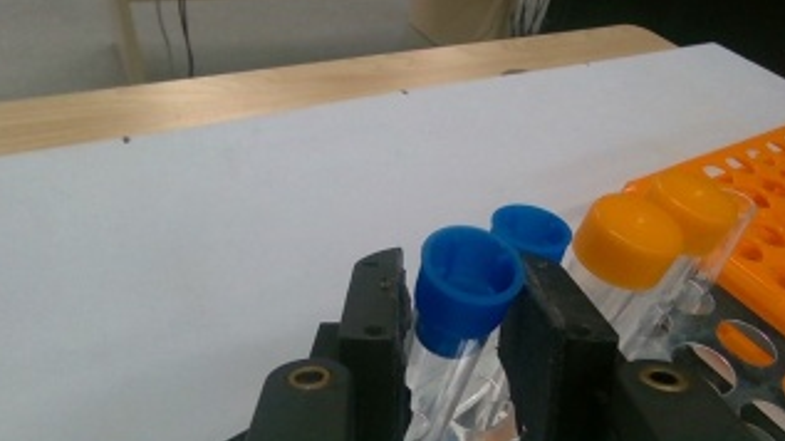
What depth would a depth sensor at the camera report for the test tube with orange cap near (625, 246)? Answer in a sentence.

Along the camera's viewing axis, the test tube with orange cap near (625, 246) is 11.1 centimetres out.

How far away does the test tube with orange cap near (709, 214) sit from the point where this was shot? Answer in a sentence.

In this image, the depth of the test tube with orange cap near (709, 214) is roughly 12.2 centimetres.

